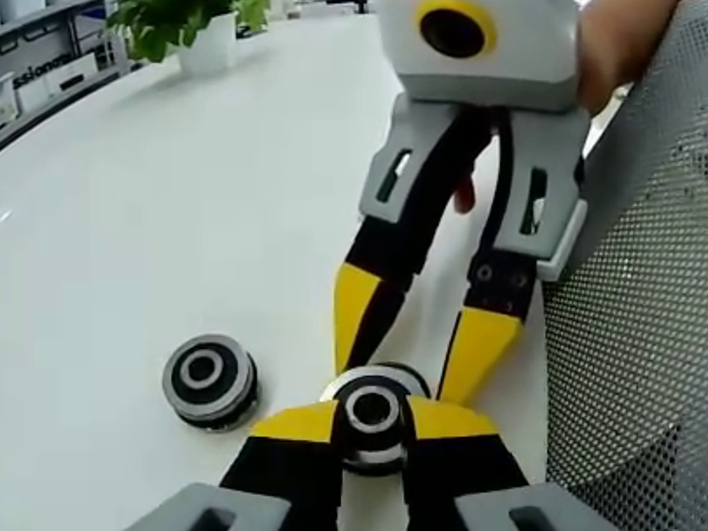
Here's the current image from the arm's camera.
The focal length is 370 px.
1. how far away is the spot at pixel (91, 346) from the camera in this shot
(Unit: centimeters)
About 17.7 cm.
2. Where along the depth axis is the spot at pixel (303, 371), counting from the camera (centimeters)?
About 16.2 cm.
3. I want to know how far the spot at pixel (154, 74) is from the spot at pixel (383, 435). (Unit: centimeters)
About 111.3 cm.
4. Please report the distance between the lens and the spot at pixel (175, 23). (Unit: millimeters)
About 558 mm.
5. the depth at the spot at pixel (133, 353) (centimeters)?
About 17.3 cm.
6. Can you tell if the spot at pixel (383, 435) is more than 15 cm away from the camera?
No.
